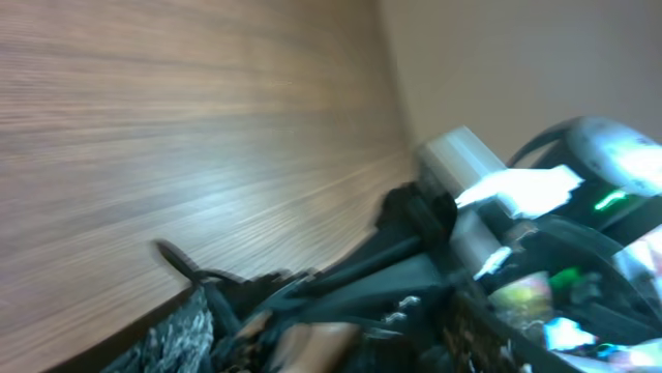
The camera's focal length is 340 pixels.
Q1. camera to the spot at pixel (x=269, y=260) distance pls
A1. About 15.4in.

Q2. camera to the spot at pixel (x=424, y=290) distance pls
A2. About 7.0in.

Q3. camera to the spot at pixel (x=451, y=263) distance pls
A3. About 7.2in.

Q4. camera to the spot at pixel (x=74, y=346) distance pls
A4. About 8.9in.

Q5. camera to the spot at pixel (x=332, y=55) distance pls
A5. About 23.9in.

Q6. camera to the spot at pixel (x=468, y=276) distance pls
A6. About 7.1in.

